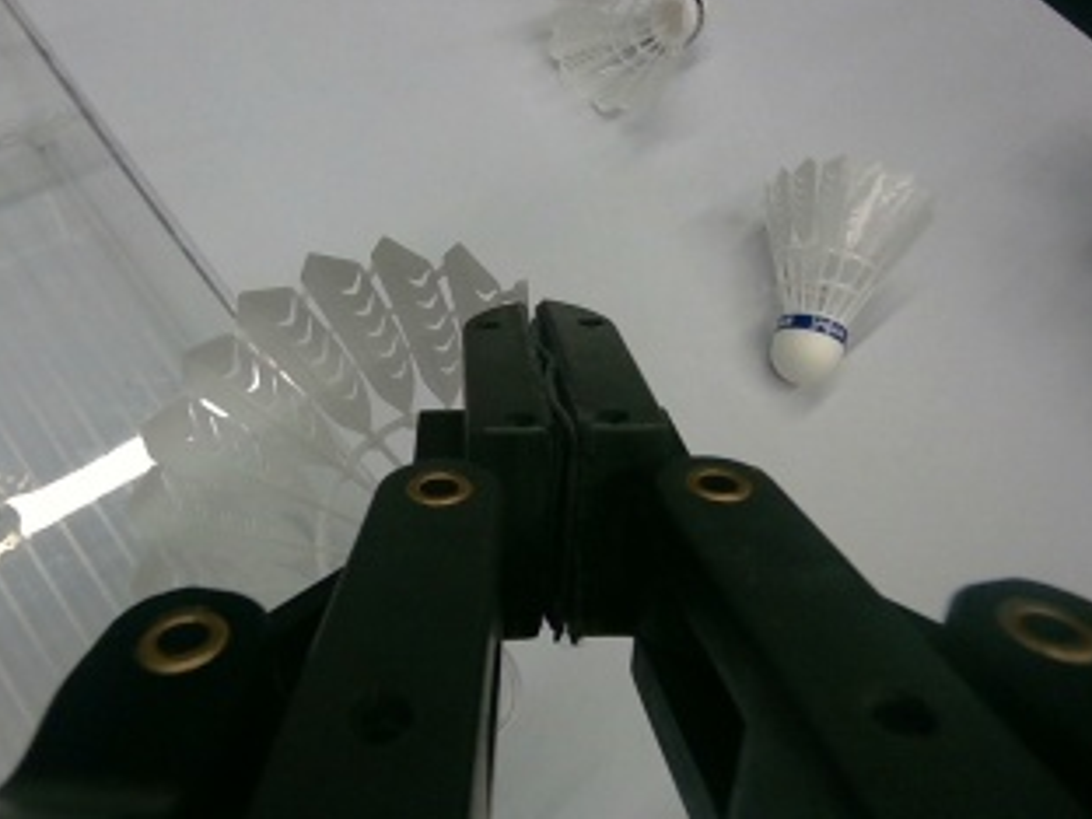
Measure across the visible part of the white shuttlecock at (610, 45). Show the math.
True size ~ 6.4 cm
Endpoints: (551, 45), (687, 45)
Size in the image = 687 - 551 = 136 px
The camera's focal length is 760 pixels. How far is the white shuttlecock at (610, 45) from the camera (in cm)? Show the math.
Distance = focal length * true size / size in the image = 760 * 6.4 / 136 = 35.8 cm
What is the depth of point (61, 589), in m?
0.214
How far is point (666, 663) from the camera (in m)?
0.080
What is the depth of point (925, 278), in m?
0.344
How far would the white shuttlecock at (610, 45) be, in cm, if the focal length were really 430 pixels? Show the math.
Distance = focal length * true size / size in the image = 430 * 6.4 / 136 = 20.2 cm
